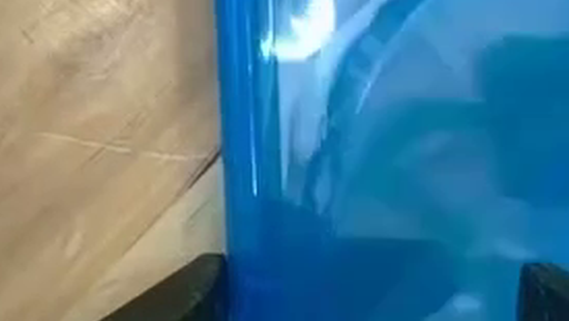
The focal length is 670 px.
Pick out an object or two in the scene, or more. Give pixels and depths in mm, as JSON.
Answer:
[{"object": "translucent blue jewel case", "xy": [549, 110], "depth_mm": 135}]

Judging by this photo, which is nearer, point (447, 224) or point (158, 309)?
point (158, 309)

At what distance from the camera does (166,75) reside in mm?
108

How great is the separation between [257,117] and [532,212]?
62 millimetres

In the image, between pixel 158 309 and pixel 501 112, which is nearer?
pixel 158 309

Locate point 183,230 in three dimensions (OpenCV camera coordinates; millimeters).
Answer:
(-16, 12, 110)

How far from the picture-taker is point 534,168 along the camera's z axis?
134 mm

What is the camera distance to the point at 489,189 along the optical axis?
129mm

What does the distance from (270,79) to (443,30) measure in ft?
0.120

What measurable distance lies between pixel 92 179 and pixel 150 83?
0.68 inches

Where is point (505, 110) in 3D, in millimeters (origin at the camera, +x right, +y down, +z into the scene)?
(44, -10, 131)

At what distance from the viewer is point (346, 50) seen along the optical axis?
0.117 meters

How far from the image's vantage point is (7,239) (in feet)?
0.316

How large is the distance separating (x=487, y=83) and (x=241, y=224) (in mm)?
56

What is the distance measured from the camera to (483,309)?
0.130 meters

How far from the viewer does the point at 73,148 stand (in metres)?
0.101

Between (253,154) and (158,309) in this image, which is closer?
(158,309)

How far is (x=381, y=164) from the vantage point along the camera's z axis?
121 mm
